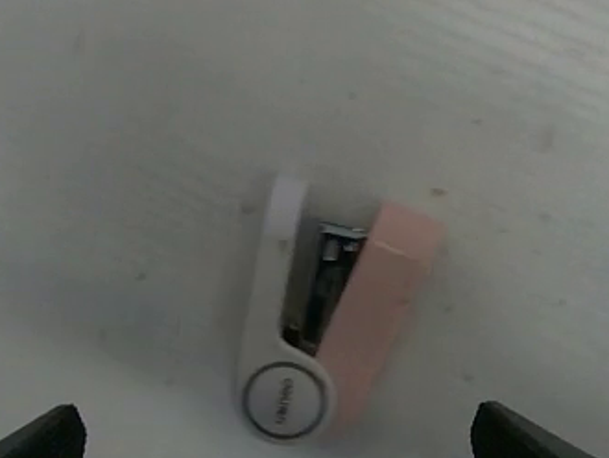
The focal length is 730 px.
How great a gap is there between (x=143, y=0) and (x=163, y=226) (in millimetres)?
58

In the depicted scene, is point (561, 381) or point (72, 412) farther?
point (561, 381)

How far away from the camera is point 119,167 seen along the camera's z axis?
19.8 cm

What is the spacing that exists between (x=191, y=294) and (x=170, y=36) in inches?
2.69

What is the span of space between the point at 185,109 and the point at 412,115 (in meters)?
0.06

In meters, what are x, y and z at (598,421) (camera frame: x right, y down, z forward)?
(0.082, 0.054, 0.199)

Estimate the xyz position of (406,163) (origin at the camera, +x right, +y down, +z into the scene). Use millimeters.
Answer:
(26, -16, 192)

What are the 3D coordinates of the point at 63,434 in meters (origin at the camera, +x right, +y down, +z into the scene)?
(-0.045, 0.038, 0.131)

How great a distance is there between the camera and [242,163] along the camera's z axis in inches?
7.69

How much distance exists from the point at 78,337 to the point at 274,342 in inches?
2.60

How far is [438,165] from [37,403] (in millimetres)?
136

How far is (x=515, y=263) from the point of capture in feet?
0.64

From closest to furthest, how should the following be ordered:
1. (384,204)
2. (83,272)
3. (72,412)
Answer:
(72,412) → (384,204) → (83,272)

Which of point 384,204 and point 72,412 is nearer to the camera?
point 72,412

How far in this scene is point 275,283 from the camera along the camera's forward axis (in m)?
0.17

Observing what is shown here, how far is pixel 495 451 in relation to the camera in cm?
13.3

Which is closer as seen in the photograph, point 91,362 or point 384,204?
point 384,204

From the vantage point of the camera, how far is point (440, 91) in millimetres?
188

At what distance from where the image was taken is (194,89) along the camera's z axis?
0.634 feet

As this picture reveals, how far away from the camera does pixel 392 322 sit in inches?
6.95

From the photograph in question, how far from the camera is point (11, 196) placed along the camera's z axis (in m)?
0.20

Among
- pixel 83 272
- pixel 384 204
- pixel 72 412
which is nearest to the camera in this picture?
pixel 72 412
